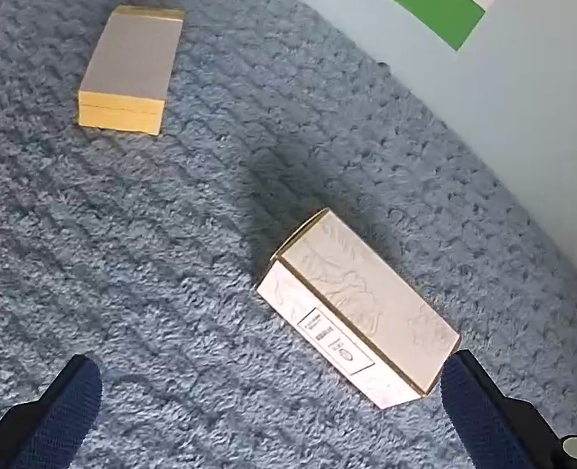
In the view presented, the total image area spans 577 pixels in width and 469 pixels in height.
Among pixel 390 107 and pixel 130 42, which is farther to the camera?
pixel 390 107

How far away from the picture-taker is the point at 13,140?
0.857ft

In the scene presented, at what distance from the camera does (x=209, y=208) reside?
285 mm

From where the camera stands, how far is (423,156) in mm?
374

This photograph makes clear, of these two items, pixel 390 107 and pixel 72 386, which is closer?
pixel 72 386

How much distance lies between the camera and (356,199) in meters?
0.326

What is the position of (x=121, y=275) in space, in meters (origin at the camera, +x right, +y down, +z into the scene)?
(-0.098, 0.024, 0.246)

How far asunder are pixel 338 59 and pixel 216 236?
0.773 feet

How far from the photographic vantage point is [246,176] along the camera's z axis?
30.6 centimetres

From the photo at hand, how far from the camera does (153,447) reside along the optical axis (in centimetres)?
20.6

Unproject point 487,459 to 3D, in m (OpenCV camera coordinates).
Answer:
(0.045, 0.050, 0.082)

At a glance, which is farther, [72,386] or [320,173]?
[320,173]

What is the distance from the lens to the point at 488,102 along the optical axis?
0.366 metres

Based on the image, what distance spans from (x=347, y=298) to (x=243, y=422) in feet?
0.293

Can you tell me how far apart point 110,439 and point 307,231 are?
0.155m

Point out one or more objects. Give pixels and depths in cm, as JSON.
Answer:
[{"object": "white printed box", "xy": [357, 313], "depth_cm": 22.5}]

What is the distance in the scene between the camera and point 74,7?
34.2 cm

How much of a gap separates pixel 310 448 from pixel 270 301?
3.56 inches
